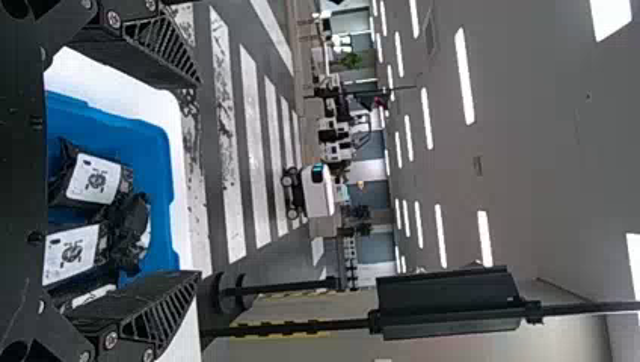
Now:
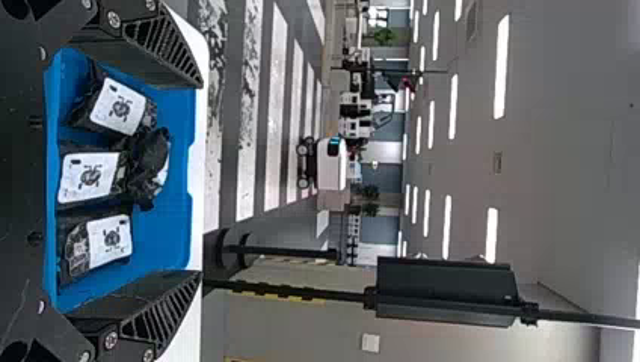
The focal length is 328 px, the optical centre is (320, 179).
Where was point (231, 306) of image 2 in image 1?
[236, 353]
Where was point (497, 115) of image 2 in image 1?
[468, 121]
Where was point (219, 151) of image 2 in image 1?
[203, 195]
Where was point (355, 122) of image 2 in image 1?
[335, 146]
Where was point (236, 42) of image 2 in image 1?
[207, 87]
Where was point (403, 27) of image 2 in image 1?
[368, 50]
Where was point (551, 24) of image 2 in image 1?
[502, 32]
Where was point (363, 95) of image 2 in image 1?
[339, 119]
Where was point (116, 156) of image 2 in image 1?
[97, 227]
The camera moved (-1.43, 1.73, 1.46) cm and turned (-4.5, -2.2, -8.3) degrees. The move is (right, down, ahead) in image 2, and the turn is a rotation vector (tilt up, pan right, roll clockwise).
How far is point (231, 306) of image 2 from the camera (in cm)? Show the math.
In image 1: (236, 353)
Lens distortion: small
Corrected for the turn = (236, 353) rotated by (4.5, 2.2, 8.3) degrees = (231, 308)
Disparity in y = 308 - 306 = 2 px, too small to triangulate
Estimated depth ≈ 260.3 cm
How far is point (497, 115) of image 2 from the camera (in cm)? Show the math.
In image 1: (468, 121)
Lens distortion: small
Corrected for the turn = (468, 121) rotated by (4.5, 2.2, 8.3) degrees = (495, 117)
Disparity in x = 495 - 497 = -2 px, too small to triangulate
Estimated depth ≈ 424.0 cm
